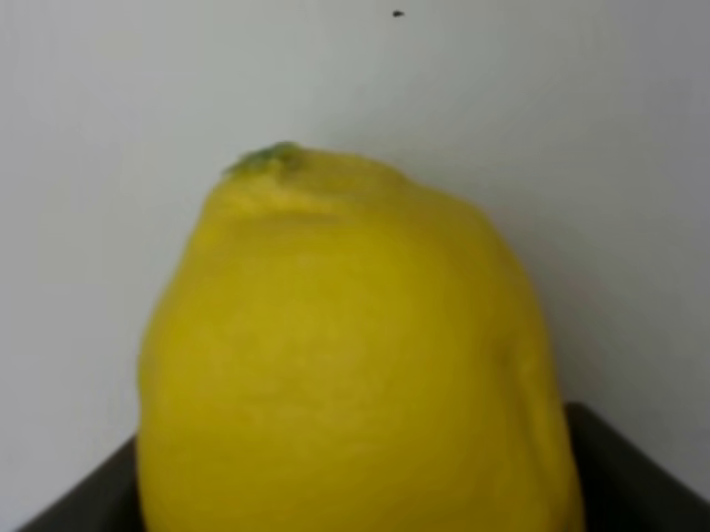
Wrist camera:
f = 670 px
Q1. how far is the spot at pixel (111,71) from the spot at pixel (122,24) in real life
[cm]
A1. 0.9 cm.

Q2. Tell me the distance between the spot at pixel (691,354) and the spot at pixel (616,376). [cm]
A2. 1.5 cm.

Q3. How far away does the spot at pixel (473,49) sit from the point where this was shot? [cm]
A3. 12.5 cm.

